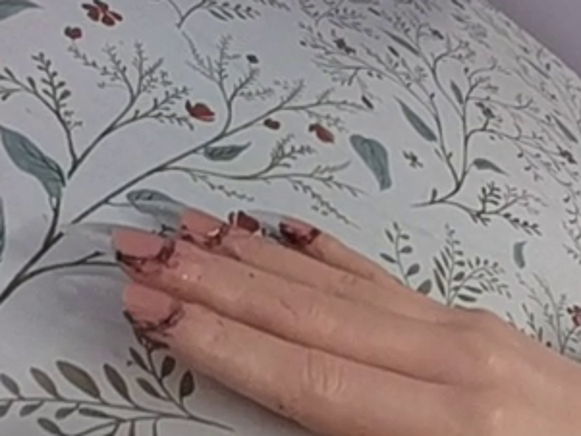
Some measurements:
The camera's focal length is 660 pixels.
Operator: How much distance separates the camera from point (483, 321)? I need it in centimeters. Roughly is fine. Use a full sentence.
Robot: Point (483, 321) sits 18 centimeters from the camera.
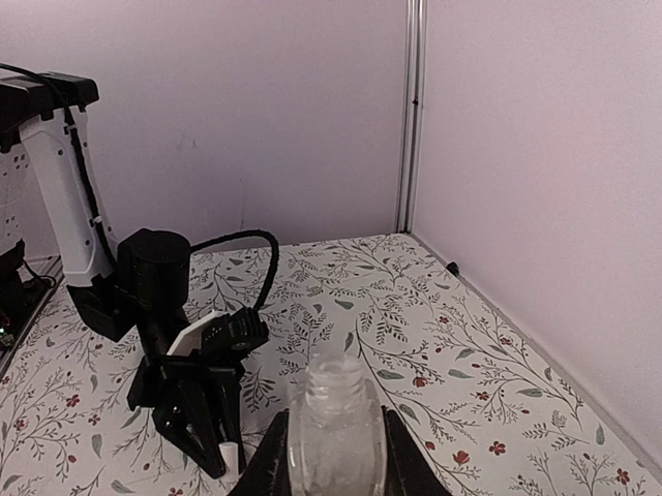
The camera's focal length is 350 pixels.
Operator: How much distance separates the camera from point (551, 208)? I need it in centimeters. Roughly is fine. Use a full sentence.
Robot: Point (551, 208) sits 40 centimeters from the camera.
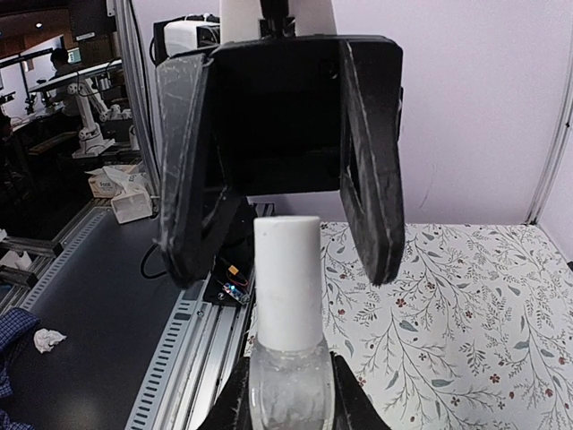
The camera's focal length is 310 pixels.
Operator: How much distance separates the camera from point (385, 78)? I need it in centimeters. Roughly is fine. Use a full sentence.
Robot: Point (385, 78) sits 8 centimeters from the camera.
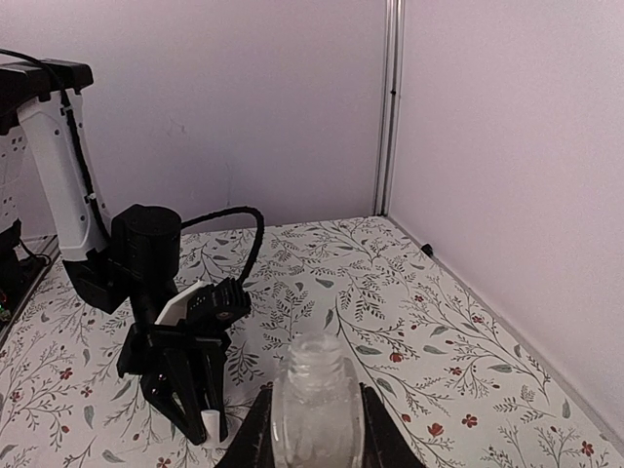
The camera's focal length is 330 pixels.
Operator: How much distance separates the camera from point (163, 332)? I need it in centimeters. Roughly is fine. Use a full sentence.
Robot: Point (163, 332) sits 25 centimeters from the camera.
